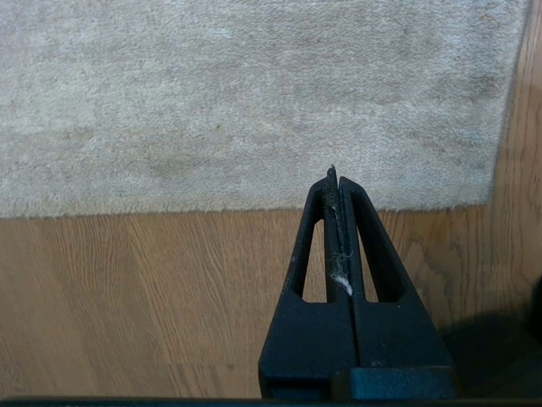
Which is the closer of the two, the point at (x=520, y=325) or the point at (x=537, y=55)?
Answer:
The point at (x=537, y=55)
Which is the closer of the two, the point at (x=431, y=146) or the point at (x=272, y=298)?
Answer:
The point at (x=431, y=146)
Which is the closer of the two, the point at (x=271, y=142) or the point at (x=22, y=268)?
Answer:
The point at (x=271, y=142)
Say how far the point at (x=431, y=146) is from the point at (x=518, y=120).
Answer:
0.112 m
